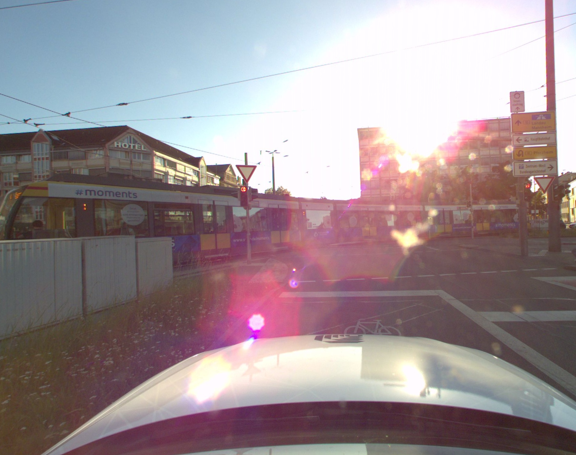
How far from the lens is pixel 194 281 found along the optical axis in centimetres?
619

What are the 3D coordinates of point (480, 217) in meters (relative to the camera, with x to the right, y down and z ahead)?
(17.94, -0.94, 24.92)

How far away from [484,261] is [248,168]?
9.93 m

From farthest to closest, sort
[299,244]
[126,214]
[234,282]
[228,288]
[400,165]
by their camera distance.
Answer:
[400,165], [299,244], [126,214], [234,282], [228,288]

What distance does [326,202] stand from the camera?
20.1m

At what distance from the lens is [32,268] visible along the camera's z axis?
412 centimetres

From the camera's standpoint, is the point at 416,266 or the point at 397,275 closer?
the point at 397,275

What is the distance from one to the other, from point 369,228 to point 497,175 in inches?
1617

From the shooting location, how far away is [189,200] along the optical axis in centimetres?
1498

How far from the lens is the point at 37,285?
13.7 feet

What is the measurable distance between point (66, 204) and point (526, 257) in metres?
16.3

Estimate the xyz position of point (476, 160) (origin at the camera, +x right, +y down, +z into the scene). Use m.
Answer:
(33.92, -12.01, 47.98)

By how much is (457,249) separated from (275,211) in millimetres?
10323

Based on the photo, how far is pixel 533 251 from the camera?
40.8 ft

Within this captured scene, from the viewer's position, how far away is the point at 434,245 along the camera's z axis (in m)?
17.8

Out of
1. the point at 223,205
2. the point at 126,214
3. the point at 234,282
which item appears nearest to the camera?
the point at 234,282

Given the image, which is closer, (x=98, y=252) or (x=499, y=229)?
(x=98, y=252)

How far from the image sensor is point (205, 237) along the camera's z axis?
13.1m

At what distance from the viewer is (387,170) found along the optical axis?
52.4 m

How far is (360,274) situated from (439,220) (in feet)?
63.7

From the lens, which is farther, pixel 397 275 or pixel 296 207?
pixel 296 207

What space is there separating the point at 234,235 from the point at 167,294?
30.2 feet

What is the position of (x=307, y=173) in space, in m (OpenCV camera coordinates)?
(1.50, -3.79, 20.72)
